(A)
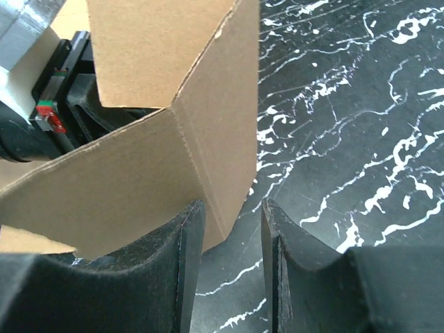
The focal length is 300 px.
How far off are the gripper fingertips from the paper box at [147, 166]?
Approximately 5.0cm

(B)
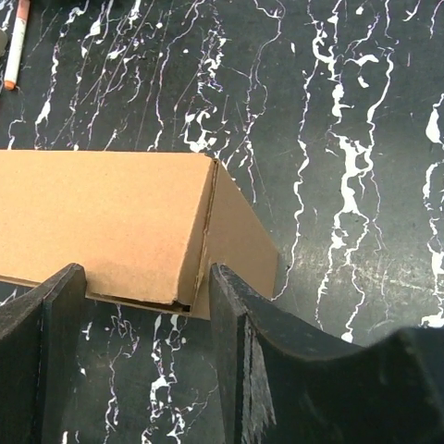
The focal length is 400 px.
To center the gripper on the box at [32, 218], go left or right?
Left

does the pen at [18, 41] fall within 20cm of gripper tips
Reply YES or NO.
NO

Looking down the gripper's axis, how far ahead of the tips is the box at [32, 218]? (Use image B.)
Approximately 3.2cm

